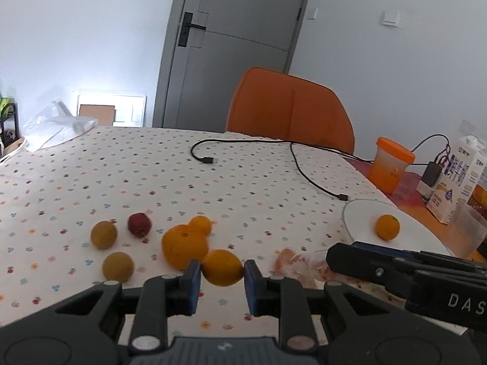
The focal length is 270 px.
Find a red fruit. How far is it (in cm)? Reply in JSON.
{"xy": [139, 224], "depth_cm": 24.9}
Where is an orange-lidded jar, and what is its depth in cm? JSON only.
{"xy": [389, 165], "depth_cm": 50.0}
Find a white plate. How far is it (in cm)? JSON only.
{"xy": [360, 215], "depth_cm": 34.4}
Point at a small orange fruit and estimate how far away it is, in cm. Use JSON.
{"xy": [387, 226], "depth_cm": 32.6}
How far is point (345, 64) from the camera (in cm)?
117.6
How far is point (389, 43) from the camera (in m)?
0.868
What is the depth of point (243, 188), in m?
0.388
